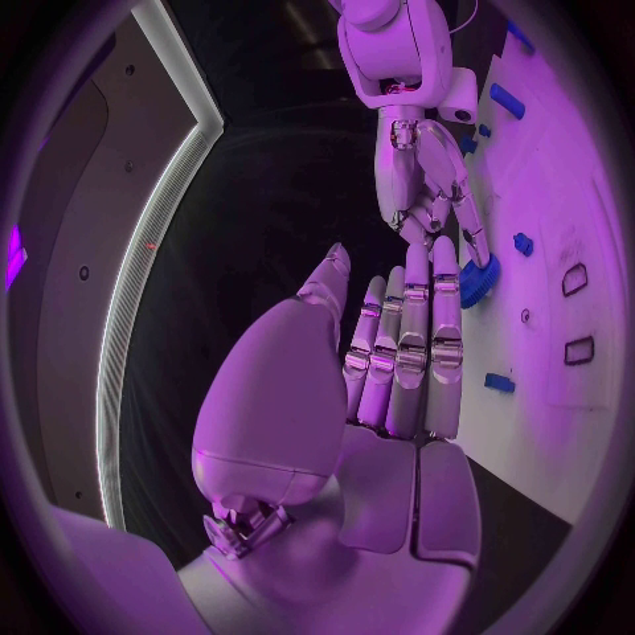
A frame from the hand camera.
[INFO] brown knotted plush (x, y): Brown knotted plush not visible.
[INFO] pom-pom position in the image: Not in the image.
